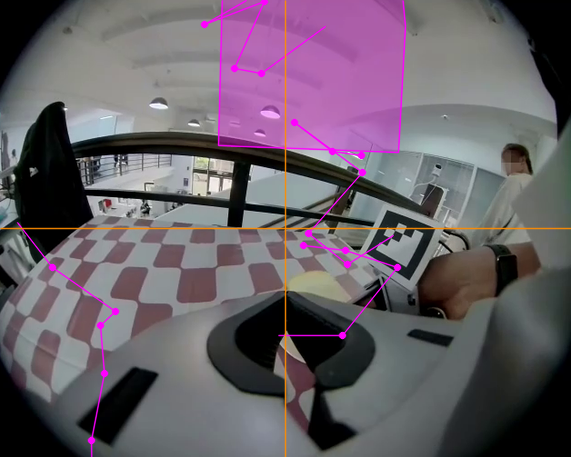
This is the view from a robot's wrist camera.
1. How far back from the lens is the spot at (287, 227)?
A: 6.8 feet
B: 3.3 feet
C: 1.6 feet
A
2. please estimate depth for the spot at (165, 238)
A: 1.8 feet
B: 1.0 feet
B
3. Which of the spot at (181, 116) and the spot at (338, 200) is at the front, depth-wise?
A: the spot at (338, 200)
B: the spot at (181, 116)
A
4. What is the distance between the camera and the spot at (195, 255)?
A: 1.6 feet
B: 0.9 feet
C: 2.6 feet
B
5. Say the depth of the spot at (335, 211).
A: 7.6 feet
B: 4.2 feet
A
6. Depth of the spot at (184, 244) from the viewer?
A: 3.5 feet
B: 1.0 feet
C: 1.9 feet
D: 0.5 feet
B
